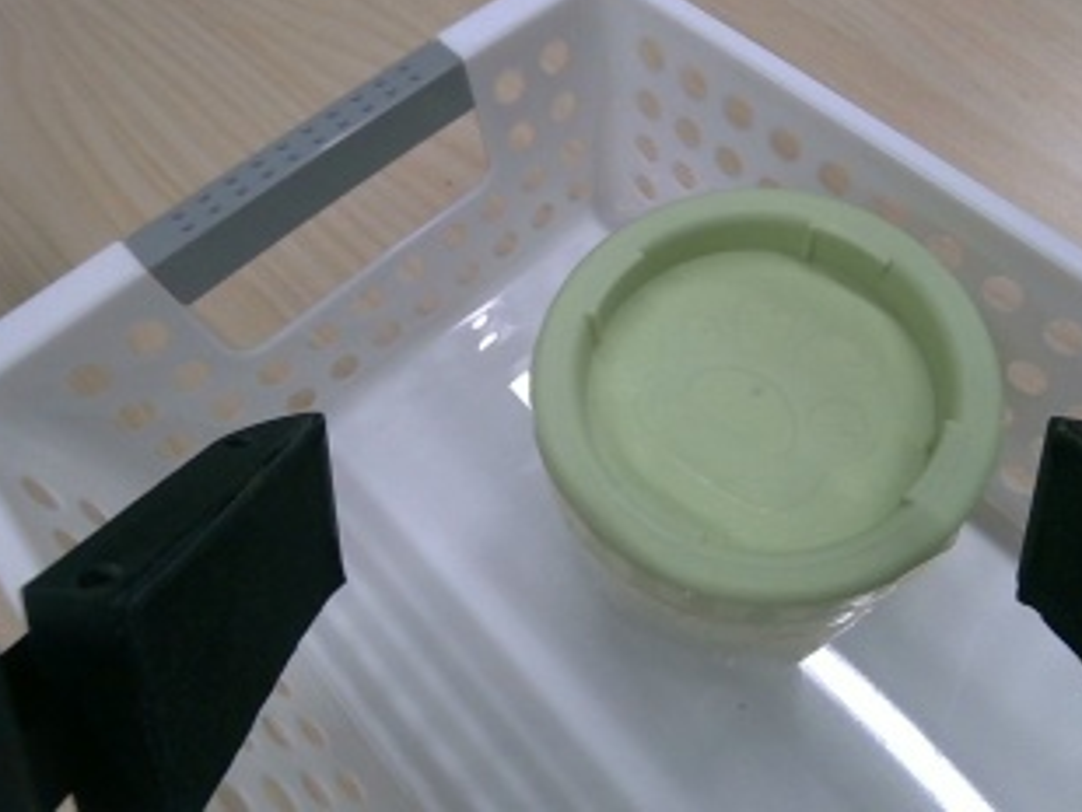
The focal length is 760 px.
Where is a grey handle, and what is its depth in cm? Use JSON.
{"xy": [222, 225], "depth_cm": 15.3}
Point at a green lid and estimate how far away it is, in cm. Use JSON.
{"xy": [768, 397], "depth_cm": 13.7}
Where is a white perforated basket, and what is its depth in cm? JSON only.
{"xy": [477, 694], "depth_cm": 17.9}
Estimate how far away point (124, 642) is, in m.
0.057
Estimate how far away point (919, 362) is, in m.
0.137
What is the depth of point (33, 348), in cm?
14.1
